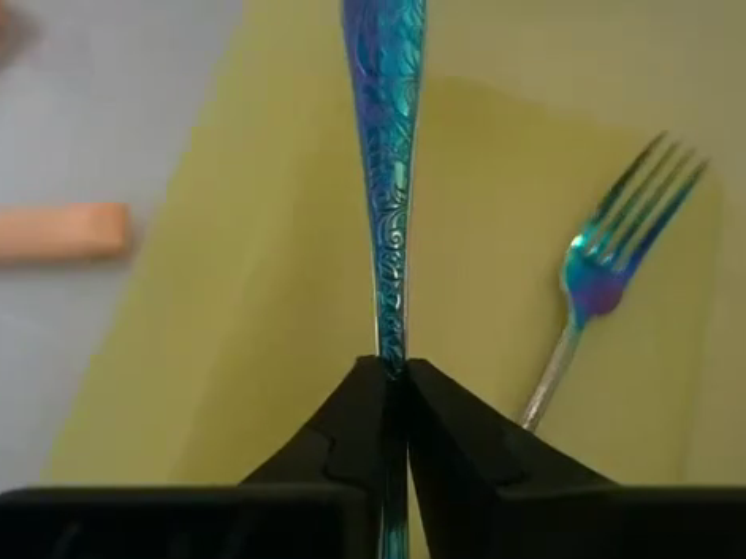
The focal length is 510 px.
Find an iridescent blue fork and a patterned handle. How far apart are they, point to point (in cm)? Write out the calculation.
Iridescent blue fork: at (608, 247), depth: about 18.3 cm
Patterned handle: at (563, 350), depth: about 17.6 cm
Gap in the image plane: about 4.1 cm
Depth gap = 18.3 - 17.6 = 0.7 cm
Straight-line distance = sqrt(gap in the image plane^2 + depth gap^2) = sqrt(4.1^2 + 0.7^2) = 4.2 cm
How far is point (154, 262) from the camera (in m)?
0.180
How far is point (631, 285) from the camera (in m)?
0.184
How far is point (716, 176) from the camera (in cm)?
19.4
